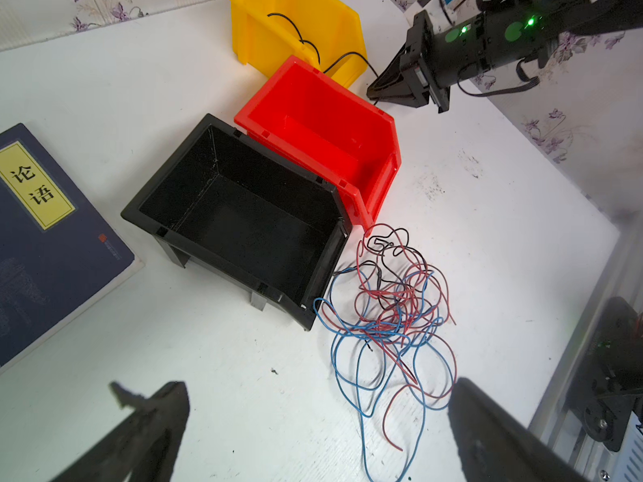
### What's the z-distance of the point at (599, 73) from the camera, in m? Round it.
0.47 metres, roughly.

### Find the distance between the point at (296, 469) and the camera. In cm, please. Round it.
Estimated at 25 centimetres.

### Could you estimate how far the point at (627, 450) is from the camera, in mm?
The camera is 336 millimetres from the point at (627, 450).

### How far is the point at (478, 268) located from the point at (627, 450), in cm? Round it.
Estimated: 26 centimetres.

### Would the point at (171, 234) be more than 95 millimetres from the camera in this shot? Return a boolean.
true

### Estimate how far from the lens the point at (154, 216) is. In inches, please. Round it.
9 inches, roughly.

